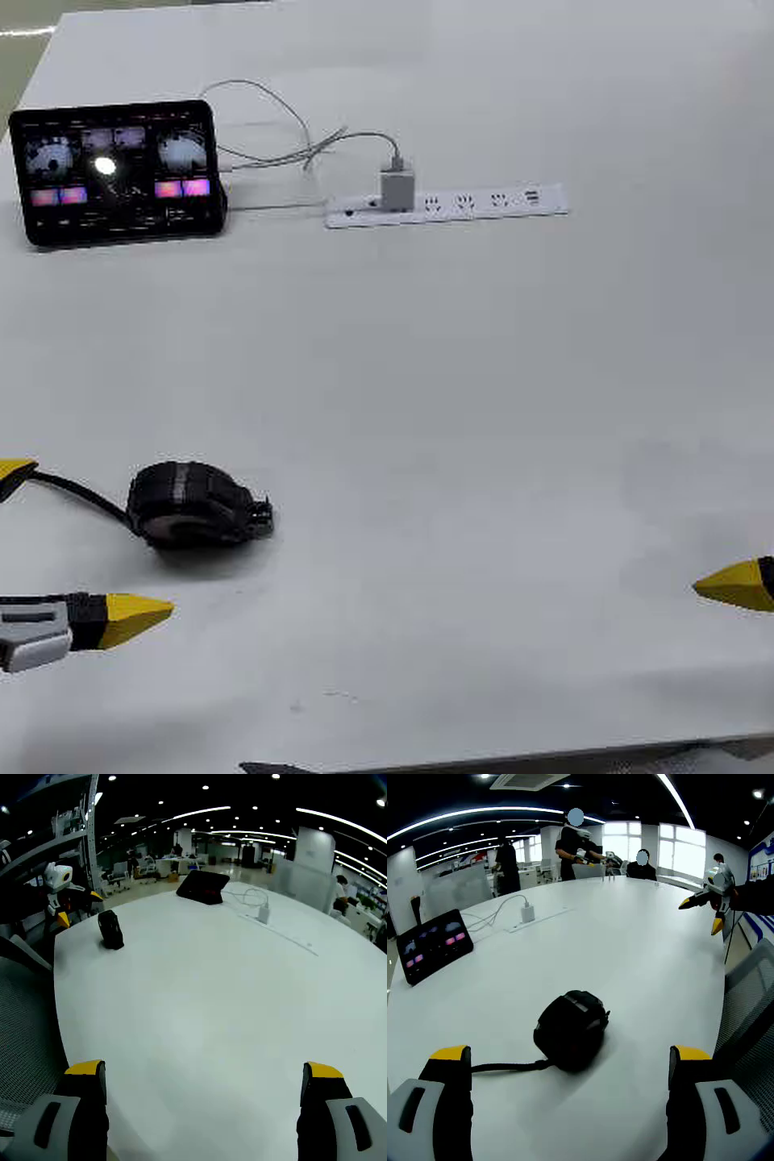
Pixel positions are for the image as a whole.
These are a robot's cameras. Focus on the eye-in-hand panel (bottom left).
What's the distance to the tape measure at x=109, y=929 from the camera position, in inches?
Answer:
15.3
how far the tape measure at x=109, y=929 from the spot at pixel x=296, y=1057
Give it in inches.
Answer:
18.3
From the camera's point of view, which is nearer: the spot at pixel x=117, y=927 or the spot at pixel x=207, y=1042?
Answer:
spot at pixel x=207, y=1042
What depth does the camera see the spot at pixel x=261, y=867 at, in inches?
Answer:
188.7
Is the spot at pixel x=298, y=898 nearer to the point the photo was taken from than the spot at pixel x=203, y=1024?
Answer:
no
